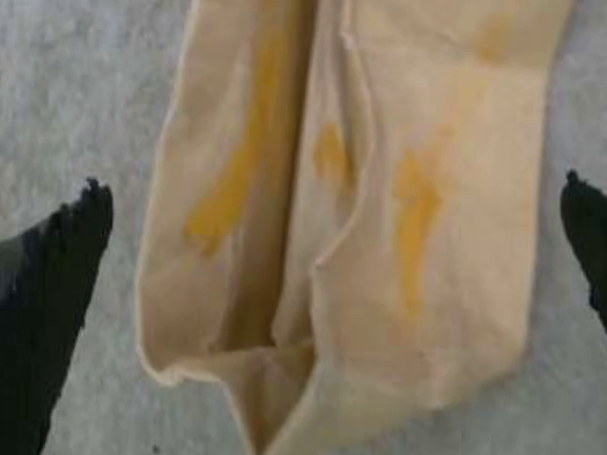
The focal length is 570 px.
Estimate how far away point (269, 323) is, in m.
0.21
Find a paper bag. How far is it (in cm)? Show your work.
Position in the image: (364, 139)
Edge pixels: (173, 97), (541, 154)
Apparent size = sqrt((541 - 173)**2 + (154 - 97)**2) = 372 px
Physical size ~ 12.3 cm
Distance = focal length * physical size / apparent size = 570 * 12.3 / 372 = 18.8 cm
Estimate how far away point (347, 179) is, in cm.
20.4
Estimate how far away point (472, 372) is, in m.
0.18
